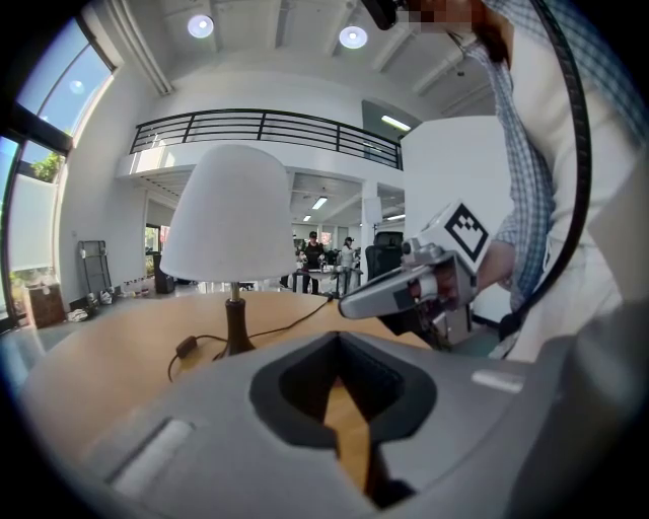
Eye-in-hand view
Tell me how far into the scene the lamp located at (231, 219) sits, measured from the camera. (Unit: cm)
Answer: 13 cm
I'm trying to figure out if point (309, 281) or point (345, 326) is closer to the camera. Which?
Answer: point (345, 326)
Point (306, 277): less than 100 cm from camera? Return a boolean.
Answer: false
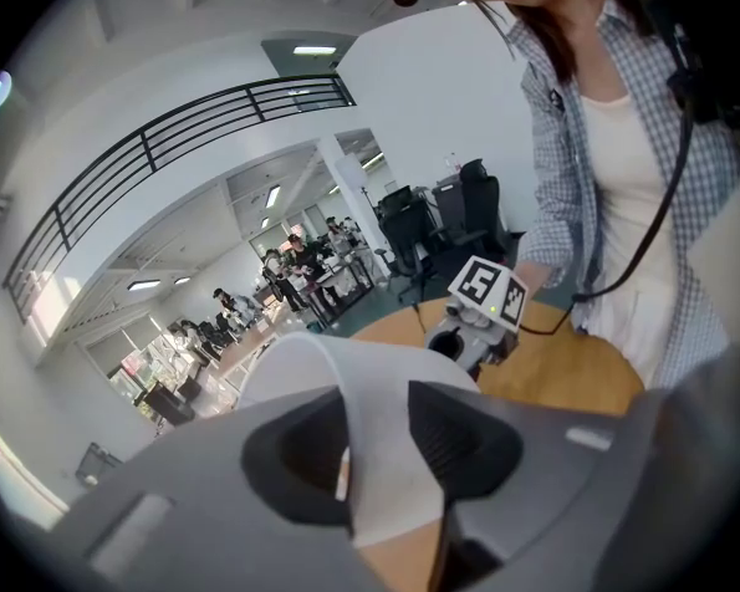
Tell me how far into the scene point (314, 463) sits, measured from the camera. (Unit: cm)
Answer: 7 cm
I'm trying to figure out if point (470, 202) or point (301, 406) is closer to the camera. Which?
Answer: point (301, 406)
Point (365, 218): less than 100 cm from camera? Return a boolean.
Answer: false
